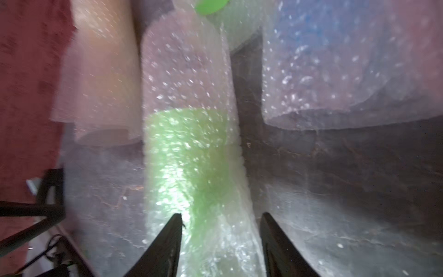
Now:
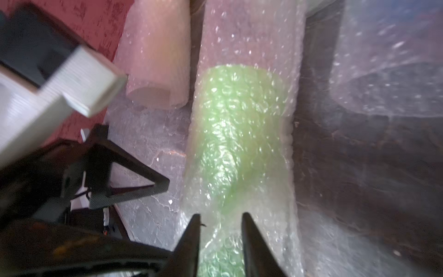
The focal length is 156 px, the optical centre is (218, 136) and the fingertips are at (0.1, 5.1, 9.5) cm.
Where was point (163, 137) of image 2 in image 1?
[127, 173]
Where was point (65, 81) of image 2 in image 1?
out of view
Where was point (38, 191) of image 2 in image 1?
out of view
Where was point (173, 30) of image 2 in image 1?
[119, 66]
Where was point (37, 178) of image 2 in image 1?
out of view
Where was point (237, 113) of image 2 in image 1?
[182, 154]
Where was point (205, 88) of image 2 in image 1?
[149, 134]
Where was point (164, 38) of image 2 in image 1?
[109, 77]
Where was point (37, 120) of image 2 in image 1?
out of view
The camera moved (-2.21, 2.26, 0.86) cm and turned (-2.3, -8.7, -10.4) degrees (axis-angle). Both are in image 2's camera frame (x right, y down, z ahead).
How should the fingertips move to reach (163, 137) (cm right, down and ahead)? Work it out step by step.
Same point in image 1: (127, 173)
Lens distortion: small, but non-square pixels can throw off triangulation
Estimated depth ≈ 29.5 cm
Right of the camera = (x - centre x) · depth / focal length = (163 - 218) · 29.5 / 156 = -10.4 cm
Down from the camera = (y - centre y) · depth / focal length = (137 - 136) · 29.5 / 156 = 0.2 cm
From the fingertips = (right, down, depth) - fingertips = (-10.4, 0.2, 29.5) - (0.1, 5.1, 9.5) = (-10.5, -4.9, 20.0) cm
Between the fingers? no
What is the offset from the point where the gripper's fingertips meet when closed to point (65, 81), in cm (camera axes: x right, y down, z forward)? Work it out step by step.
Same point in image 1: out of view, so can't triangulate
Estimated depth ≈ 7.8 cm
Right of the camera ≈ -7.7 cm
Down from the camera ≈ -2.6 cm
From the fingertips = (right, down, depth) - fingertips = (-7.7, -2.6, 7.8) - (0.1, 5.1, 9.5) = (-7.8, -7.7, -1.7) cm
Between the fingers? no
